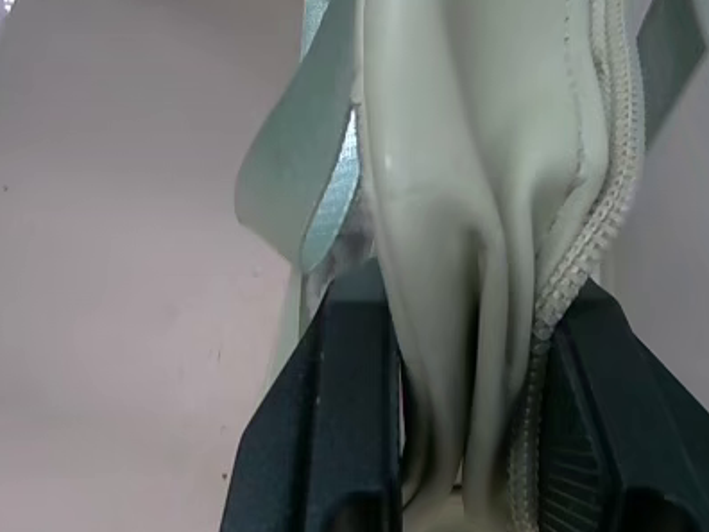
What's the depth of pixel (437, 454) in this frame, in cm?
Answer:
7.8 cm.
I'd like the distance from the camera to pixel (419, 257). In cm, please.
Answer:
6.9 cm.
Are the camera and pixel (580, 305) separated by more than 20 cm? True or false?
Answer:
False.
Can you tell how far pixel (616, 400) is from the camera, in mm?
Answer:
65 mm.
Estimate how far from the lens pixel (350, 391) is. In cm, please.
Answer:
6.7 cm.
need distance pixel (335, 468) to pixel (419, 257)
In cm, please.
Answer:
2.1 cm.
